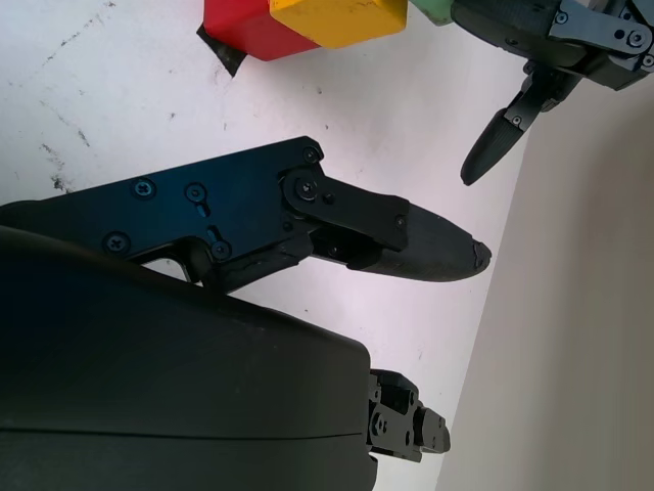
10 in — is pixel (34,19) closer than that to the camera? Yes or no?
Yes

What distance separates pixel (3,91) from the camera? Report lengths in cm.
Roughly 14.7 cm from the viewpoint.

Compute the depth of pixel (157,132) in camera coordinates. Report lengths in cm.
Somewhere near 19.6 cm.

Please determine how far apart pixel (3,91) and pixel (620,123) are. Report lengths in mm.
approx 1237 mm

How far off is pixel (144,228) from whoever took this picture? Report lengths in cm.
Looks like 7.1 cm.

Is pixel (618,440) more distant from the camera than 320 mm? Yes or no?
Yes

